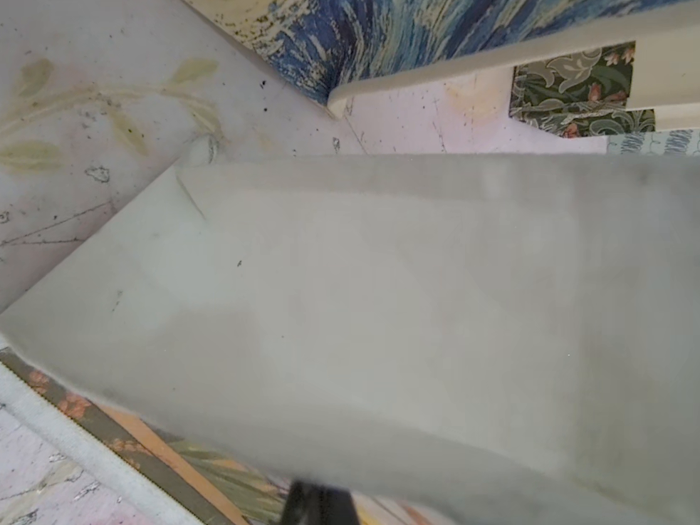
The photo places pixel <131, 157> at a depth of 8.7 inches.
The distance separating pixel <328, 17> and pixel <635, 130> is roughly 15.2 inches.
How much farther pixel <635, 130> is than pixel <125, 34> from the camera: 11.4 inches.
Pixel <70, 234> is at a depth of 8.2 inches.
Pixel <149, 31> is at a depth of 8.6 inches.
As the crow flies, pixel <131, 157> to pixel <72, 431> is 4.8 inches.
The real-world distance between pixel <125, 34> and pixel <149, 31> is approximately 0.5 inches.
